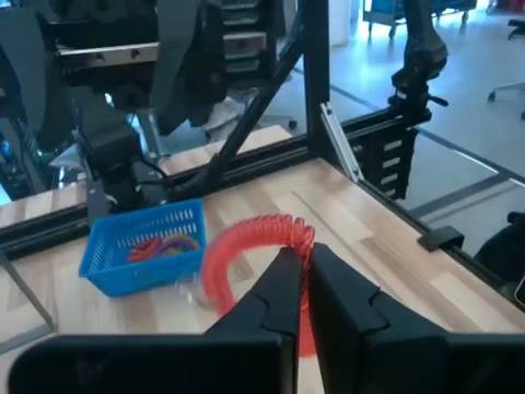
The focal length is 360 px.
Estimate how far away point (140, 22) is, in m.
0.193
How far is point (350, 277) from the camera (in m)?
0.082
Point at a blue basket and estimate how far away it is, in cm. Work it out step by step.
Pixel: (119, 277)
Edges: (81, 263), (204, 237)
Apparent size = sqrt((204 - 81)^2 + (263 - 237)^2) = 126 px
Real size: about 15.5 cm
Distance = focal length * real size / apparent size = 360 * 15.5 / 126 = 44.3 cm
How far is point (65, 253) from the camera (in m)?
0.538
